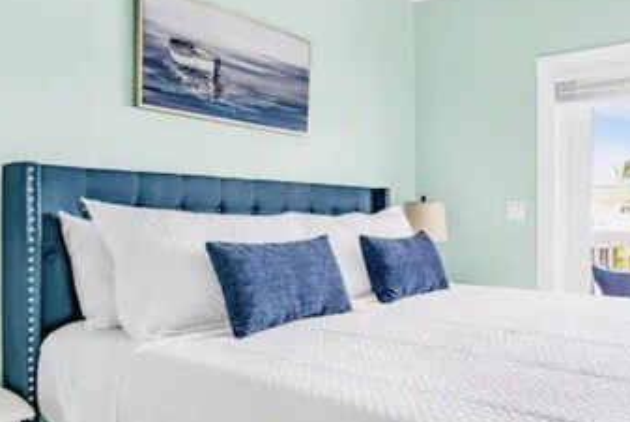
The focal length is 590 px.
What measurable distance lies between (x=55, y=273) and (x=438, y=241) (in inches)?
88.8

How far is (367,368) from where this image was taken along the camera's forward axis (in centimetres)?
142

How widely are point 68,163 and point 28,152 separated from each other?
5.8 inches

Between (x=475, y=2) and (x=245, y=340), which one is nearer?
(x=245, y=340)

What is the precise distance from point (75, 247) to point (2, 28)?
2.58 feet

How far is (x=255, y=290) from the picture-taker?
1907mm

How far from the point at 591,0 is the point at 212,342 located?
287 centimetres

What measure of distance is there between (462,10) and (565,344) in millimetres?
2768

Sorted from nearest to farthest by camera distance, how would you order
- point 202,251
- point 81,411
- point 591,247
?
point 81,411, point 202,251, point 591,247

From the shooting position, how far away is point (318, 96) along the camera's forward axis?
3.36m

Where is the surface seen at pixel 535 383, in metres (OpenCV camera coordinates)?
(0.49, 0.39, 1.25)

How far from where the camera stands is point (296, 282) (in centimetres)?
205

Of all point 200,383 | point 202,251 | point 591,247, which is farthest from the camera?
point 591,247

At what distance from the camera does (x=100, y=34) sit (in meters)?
2.42

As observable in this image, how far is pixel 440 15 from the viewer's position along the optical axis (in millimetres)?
3918

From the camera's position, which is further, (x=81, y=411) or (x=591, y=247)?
(x=591, y=247)

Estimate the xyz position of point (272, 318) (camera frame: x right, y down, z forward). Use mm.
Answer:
(-134, 351, 1916)

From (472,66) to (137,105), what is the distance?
217 centimetres

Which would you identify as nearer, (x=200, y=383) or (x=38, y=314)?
(x=200, y=383)

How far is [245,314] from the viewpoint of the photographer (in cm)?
186

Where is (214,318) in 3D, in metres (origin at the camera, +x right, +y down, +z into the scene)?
(-0.33, 0.36, 1.97)

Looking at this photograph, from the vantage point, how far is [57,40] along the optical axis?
2.29m

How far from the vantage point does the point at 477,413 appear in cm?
107
